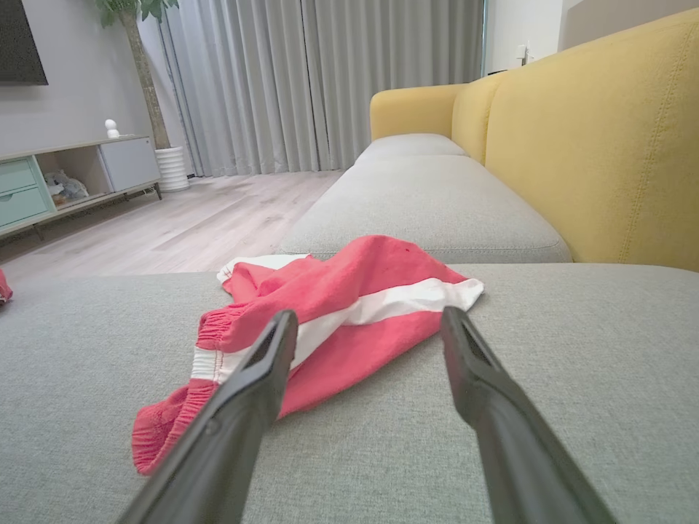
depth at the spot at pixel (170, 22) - 353 centimeters
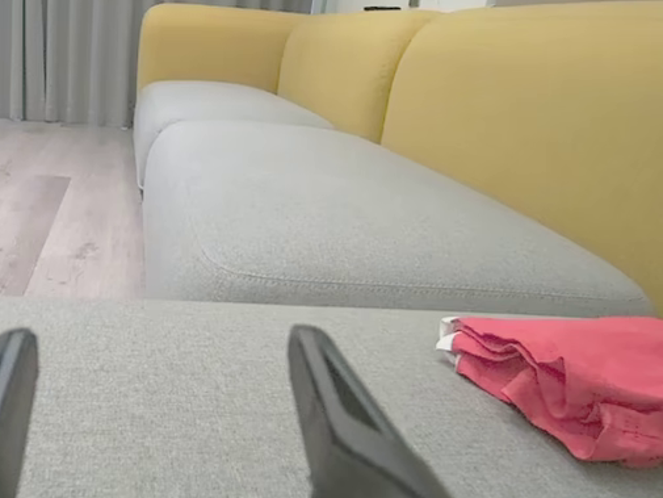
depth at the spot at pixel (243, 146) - 126 centimeters
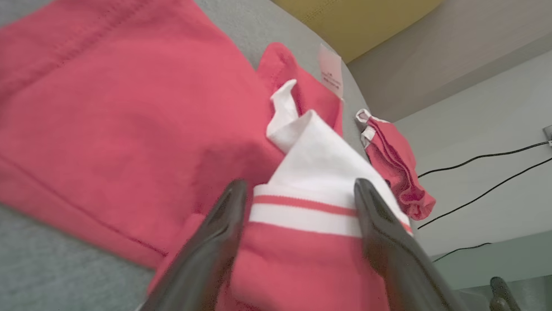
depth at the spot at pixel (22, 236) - 8 centimeters
